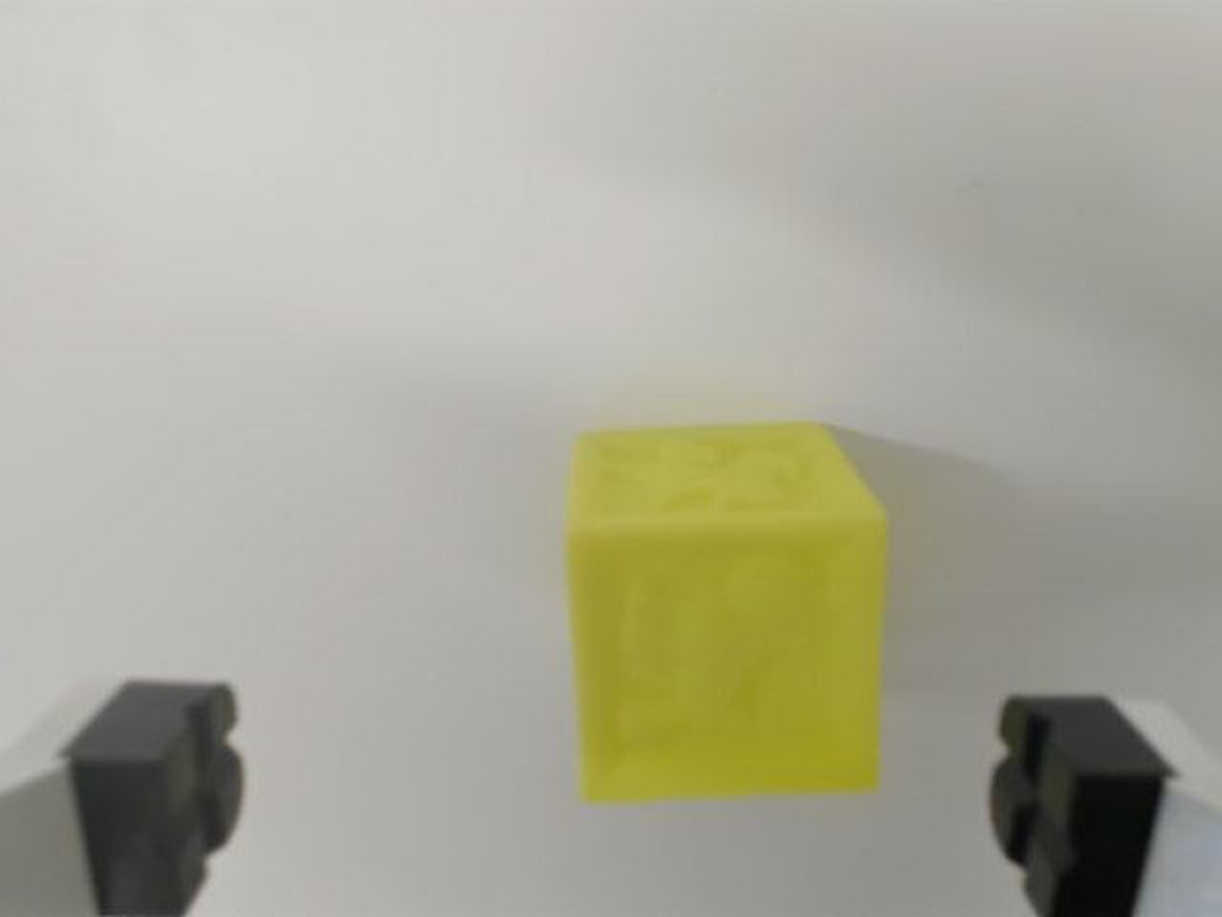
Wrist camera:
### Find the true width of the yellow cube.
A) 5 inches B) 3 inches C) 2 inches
C)

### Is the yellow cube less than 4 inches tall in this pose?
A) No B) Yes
B)

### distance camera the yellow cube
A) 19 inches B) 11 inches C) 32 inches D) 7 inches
D)

